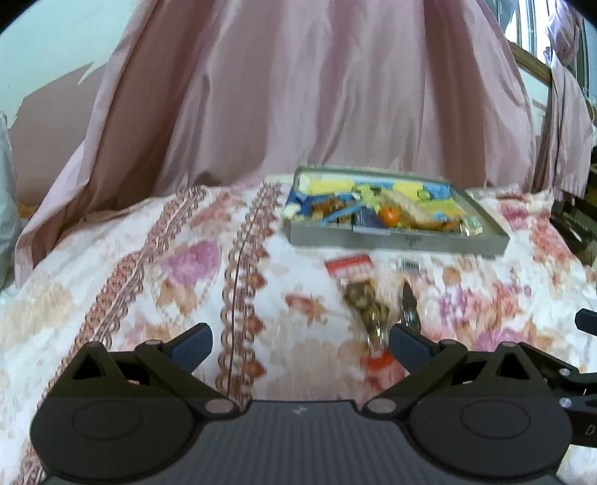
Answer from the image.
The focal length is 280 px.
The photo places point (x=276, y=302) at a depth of 30.1 cm.
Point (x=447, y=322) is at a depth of 31.2 cm.
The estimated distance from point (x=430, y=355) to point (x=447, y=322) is 26.2 cm.
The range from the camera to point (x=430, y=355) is 9.4 cm.
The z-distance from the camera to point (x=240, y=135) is 55.4 cm.
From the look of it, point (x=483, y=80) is 40.0 cm from the camera.
